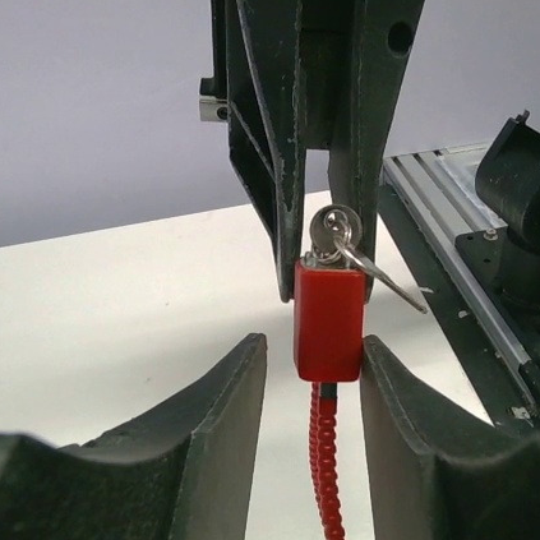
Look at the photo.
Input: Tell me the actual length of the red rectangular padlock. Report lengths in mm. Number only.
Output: 31
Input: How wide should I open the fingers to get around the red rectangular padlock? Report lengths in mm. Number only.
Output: 18
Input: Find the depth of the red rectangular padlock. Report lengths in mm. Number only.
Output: 130
